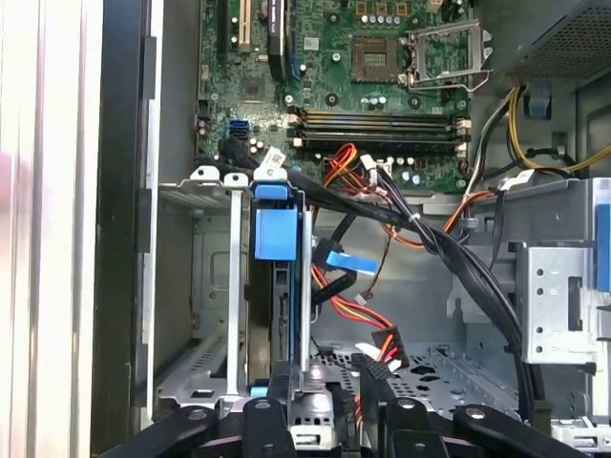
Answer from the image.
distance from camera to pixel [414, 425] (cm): 10.1
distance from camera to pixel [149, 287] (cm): 18.6
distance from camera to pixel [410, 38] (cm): 34.0
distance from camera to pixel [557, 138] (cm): 35.4
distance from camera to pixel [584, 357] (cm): 19.5
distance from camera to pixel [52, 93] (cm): 35.5
